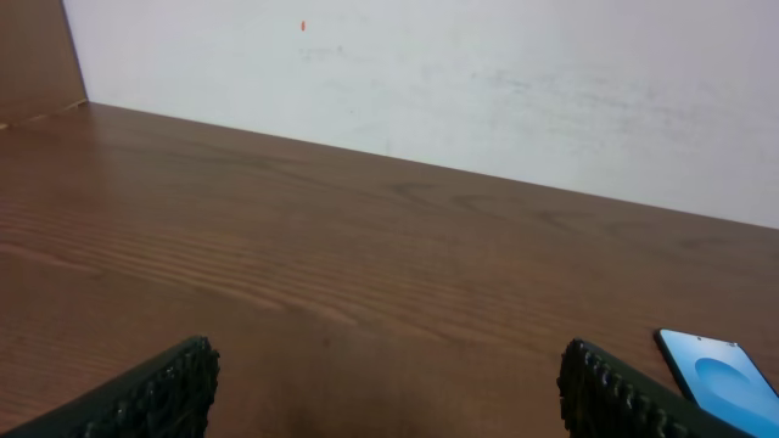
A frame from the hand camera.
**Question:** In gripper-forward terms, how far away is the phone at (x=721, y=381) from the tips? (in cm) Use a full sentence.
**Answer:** Along the tool axis, the phone at (x=721, y=381) sits beyond the tool tip by 15.5 cm.

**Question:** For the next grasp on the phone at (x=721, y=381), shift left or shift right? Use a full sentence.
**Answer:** Relative to the end effector, the phone at (x=721, y=381) falls on the right.

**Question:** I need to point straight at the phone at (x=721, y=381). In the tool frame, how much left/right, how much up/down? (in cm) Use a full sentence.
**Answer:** To center the phone at (x=721, y=381) on the tool axis, the gripper moves 26.4 cm right and 18.3 cm down.

